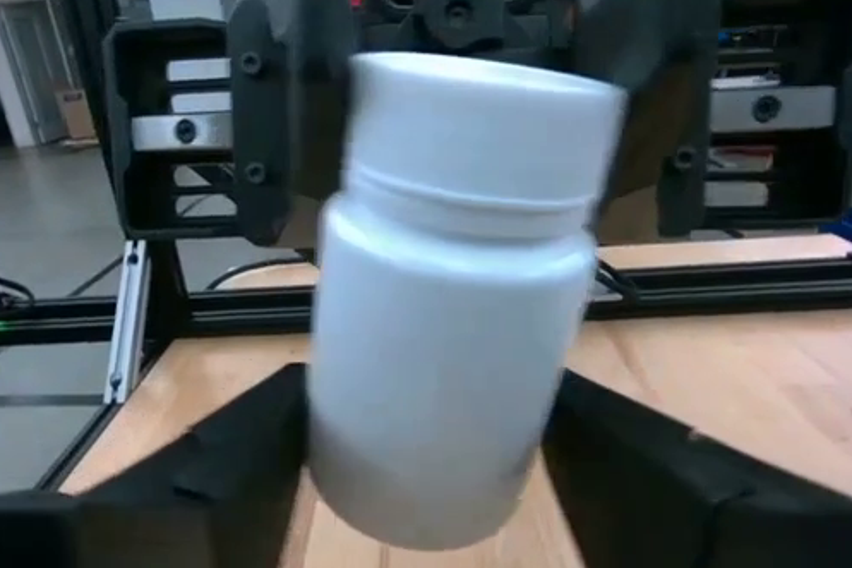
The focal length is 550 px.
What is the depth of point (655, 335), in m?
0.48
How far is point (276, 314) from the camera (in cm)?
55.5
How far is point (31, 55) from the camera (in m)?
4.74
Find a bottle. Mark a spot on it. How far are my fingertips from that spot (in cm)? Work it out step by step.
Where the fingertips would meet: pixel (417, 384), depth ≈ 10.9 cm
Bottle: pixel (458, 263), depth ≈ 7.2 cm
Ahead = object depth − fingertip depth = 7.2 − 10.9 = -3.7 cm
Right of the fingertips ≈ 0.2 cm
Down from the fingertips ≈ -2.2 cm
Straight-line distance = √(ahead² + right² + down²) = √((-3.7)² + 0.2² + (-2.2)²) = 4.3 cm
